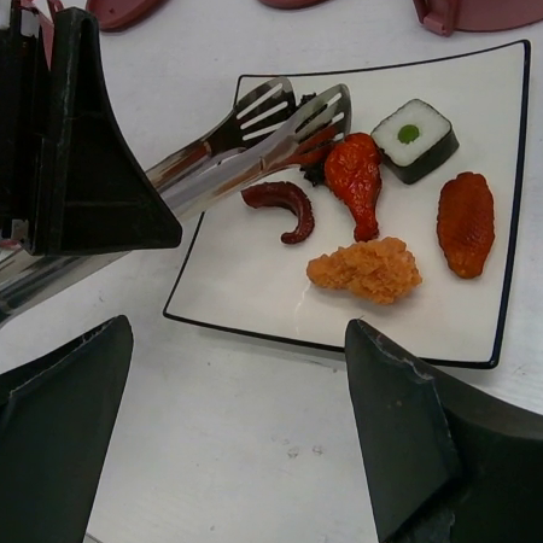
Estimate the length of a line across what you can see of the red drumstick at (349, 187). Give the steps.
True span ≈ 3.3 cm
Opposite edges: (329, 188), (381, 186)
Span in pixels = √((381 - 329)² + (188 - 186)²) = 52 px
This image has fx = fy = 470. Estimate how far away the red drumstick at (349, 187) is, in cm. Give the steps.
Distance from the camera = focal length · true span / span in pixels = 470 · 3.3 / 52 = 29.8 cm
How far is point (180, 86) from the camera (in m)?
0.462
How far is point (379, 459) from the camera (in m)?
0.111
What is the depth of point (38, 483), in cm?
8.8
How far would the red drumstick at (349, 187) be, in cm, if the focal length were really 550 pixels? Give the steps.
Distance from the camera = focal length · true span / span in pixels = 550 · 3.3 / 52 = 34.9 cm
